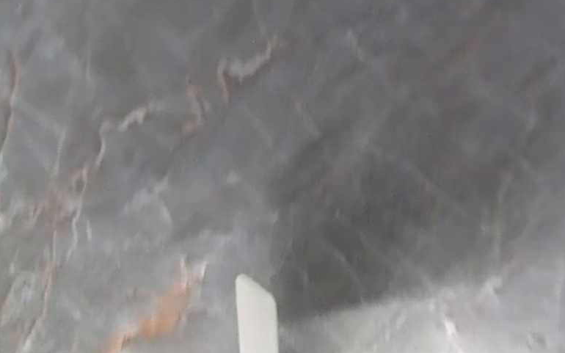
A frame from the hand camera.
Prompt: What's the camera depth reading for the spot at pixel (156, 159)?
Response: The camera is 4.8 inches from the spot at pixel (156, 159).

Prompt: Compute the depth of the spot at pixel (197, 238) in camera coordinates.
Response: About 4.9 inches.

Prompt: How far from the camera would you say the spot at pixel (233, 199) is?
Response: I'd estimate 4.7 inches.

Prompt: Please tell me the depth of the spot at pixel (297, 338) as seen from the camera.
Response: Its depth is about 4.8 inches.

